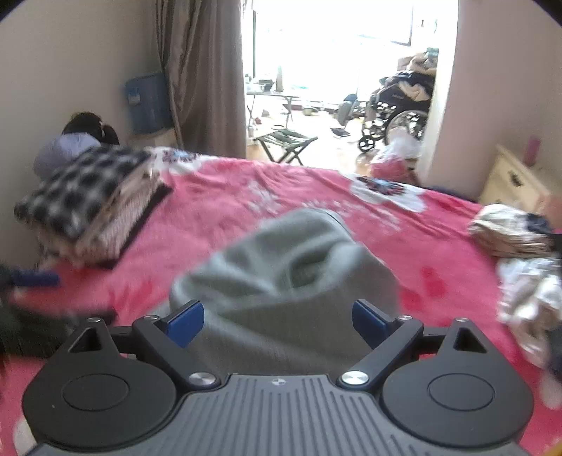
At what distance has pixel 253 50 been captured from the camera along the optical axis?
6.170 ft

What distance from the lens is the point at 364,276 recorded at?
0.265 meters

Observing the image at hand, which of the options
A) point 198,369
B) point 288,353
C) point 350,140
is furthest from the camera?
point 350,140

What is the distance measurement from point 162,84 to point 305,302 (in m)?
1.560

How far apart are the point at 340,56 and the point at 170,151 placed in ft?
8.347

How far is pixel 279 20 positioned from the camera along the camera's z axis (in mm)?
2107

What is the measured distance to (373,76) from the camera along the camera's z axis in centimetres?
231.8

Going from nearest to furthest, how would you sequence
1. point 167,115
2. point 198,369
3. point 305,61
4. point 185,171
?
point 198,369 < point 185,171 < point 167,115 < point 305,61

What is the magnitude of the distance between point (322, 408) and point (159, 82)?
1661mm

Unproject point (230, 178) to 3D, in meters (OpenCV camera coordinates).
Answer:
(-0.134, -0.163, 0.641)

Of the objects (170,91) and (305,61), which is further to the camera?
(305,61)

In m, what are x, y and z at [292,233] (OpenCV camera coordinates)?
(0.012, -0.013, 0.352)

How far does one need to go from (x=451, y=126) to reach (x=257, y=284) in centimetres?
151.5

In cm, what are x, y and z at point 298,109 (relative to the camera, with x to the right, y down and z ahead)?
(16.4, -150.4, 269.1)

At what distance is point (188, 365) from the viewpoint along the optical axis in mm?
65

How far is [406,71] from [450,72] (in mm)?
467

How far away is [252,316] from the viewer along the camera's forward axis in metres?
0.237

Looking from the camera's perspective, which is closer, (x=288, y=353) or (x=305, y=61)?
(x=288, y=353)

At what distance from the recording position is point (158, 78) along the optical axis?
1.170 metres

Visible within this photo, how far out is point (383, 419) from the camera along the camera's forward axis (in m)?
0.046

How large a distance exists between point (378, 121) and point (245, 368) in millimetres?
2117

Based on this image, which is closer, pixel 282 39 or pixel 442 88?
pixel 442 88

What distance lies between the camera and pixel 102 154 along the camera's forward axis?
0.460 metres
